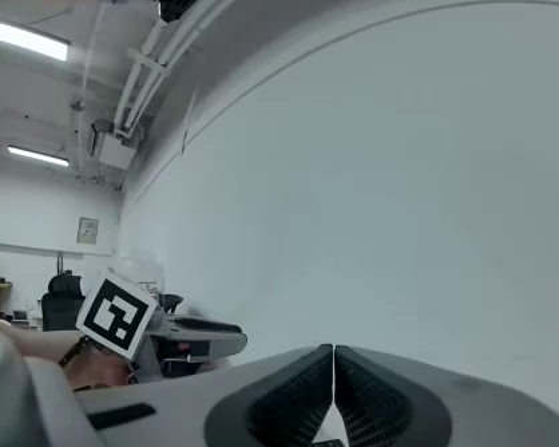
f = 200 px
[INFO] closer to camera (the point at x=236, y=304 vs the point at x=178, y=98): point at x=236, y=304
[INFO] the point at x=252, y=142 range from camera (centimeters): 79
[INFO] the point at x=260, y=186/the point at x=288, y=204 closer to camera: point at x=288, y=204
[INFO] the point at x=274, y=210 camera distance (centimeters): 63
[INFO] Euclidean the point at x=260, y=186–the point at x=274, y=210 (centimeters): 12
